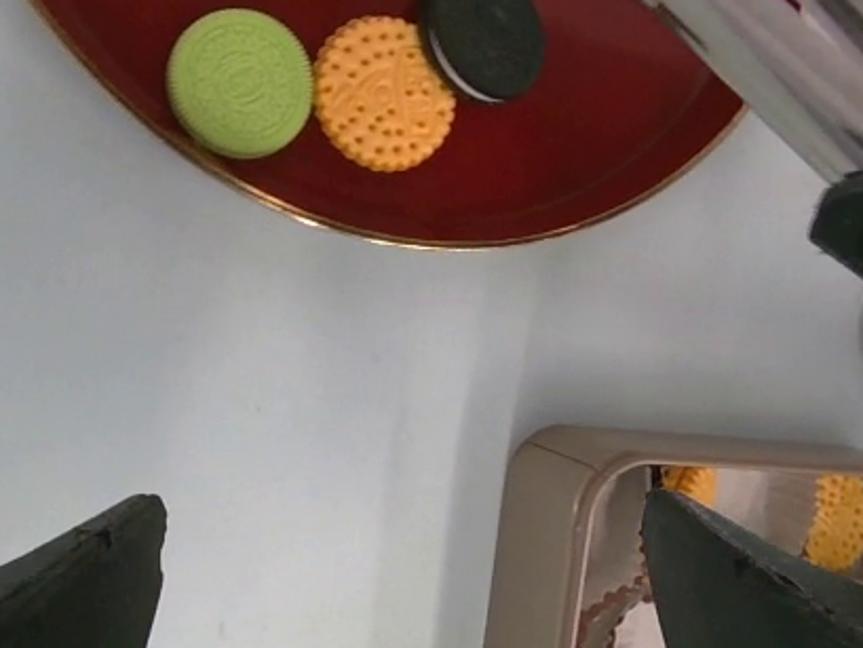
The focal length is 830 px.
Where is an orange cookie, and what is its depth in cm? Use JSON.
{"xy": [385, 106], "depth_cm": 26.5}
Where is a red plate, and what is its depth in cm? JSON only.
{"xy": [623, 110], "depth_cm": 30.1}
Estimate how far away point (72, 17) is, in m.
0.236
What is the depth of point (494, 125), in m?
0.286
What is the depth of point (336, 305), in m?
0.283
